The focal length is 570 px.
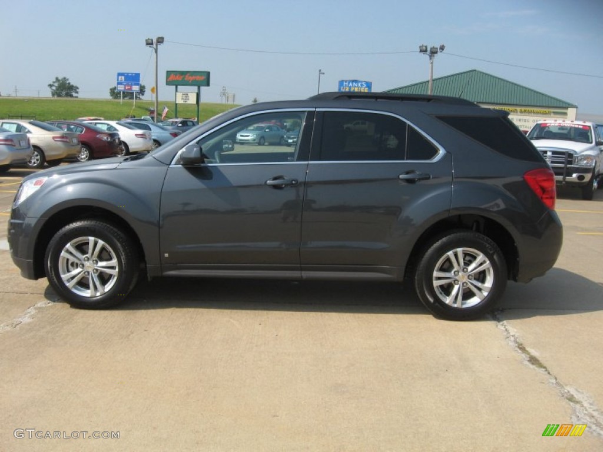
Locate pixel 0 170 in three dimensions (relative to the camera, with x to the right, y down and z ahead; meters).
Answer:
(-8.87, -1.64, 16.83)

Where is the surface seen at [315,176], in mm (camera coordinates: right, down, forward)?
(119, -404, 4699)

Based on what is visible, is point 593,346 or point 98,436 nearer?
point 98,436

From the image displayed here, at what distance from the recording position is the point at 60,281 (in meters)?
4.85

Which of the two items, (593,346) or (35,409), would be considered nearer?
(35,409)

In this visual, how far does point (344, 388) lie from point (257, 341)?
0.95m

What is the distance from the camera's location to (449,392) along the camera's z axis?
363 cm

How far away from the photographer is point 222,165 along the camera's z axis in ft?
15.7

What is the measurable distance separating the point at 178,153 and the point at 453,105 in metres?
2.40

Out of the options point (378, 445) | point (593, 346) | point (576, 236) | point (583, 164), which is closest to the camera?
point (378, 445)

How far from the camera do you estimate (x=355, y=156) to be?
480 cm

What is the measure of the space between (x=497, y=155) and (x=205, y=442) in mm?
3300

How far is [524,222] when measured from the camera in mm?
4742

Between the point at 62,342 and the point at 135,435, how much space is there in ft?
4.89

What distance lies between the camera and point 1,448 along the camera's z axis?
2.94m

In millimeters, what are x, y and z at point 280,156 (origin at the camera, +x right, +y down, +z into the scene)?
(-177, -584, 4828)

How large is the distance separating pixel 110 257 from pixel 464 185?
304 cm

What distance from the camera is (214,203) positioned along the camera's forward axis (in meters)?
4.71

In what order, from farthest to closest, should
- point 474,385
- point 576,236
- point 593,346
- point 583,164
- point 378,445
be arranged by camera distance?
point 583,164 > point 576,236 > point 593,346 > point 474,385 > point 378,445

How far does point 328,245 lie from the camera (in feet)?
15.5

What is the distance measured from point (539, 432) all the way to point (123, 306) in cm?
348

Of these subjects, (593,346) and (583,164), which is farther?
(583,164)

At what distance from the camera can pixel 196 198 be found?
15.5 ft
